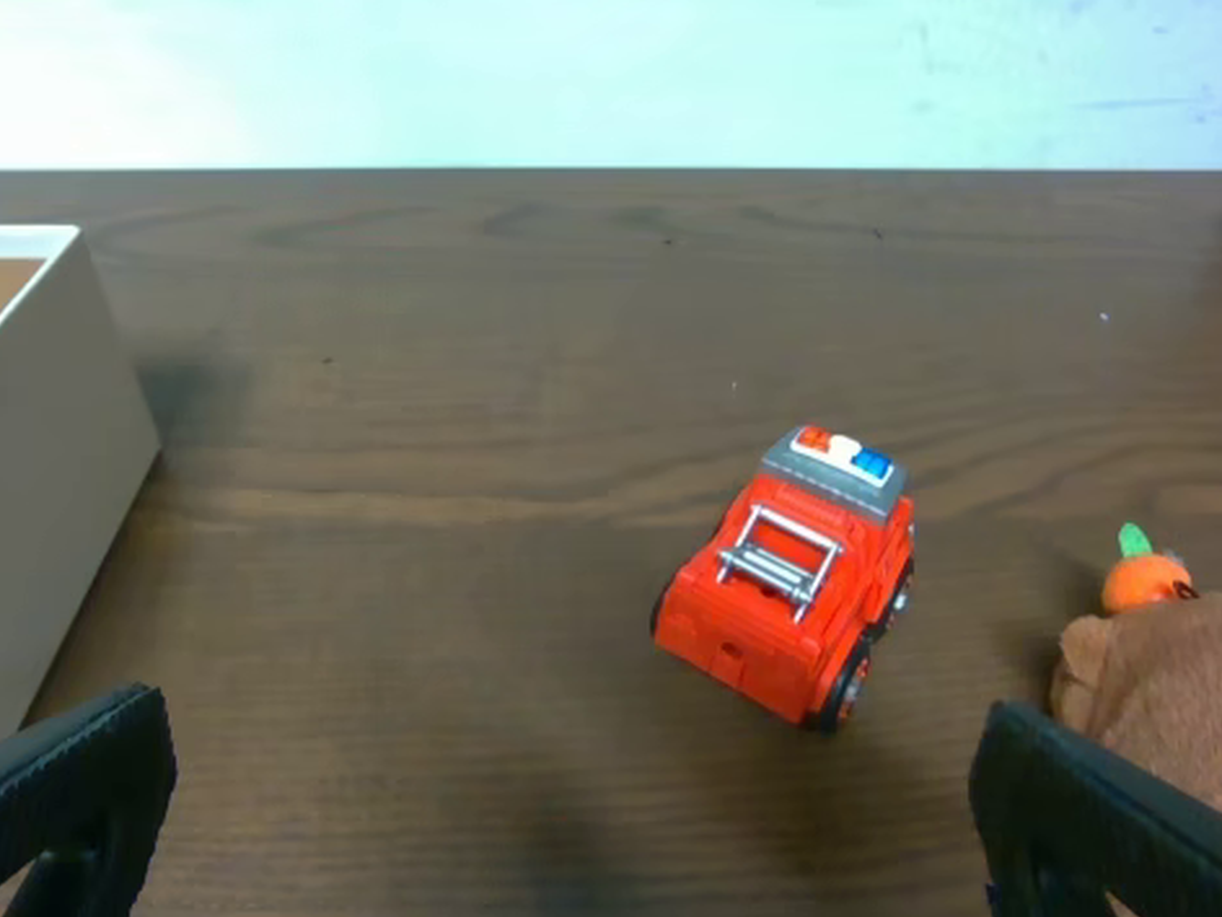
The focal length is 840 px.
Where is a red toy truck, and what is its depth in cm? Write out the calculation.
Location: (783, 599)
Edges: (736, 687), (873, 452)
Apparent size = sqrt((873 - 736)^2 + (687 - 452)^2) = 272 px
Actual size: about 8.2 cm
Depth = focal length * actual size / apparent size = 840 * 8.2 / 272 = 25.3 cm
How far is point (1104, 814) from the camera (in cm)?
7.1
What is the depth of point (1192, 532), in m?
0.327
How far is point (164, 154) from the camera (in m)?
0.566
